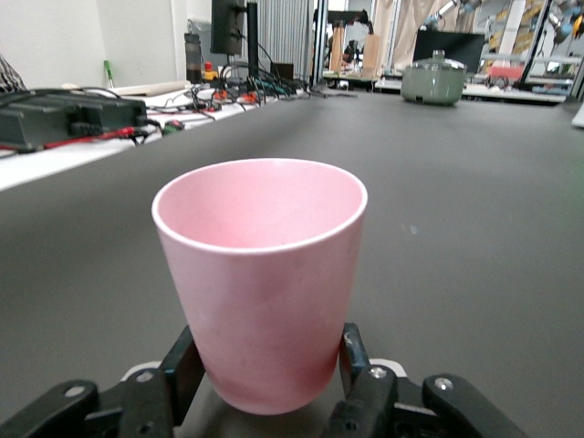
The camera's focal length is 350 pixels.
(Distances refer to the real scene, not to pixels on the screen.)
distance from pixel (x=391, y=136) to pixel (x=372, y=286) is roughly 57.6 centimeters
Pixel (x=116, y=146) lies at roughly 57.8 centimeters from the camera.
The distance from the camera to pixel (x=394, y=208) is 38.6 centimeters.
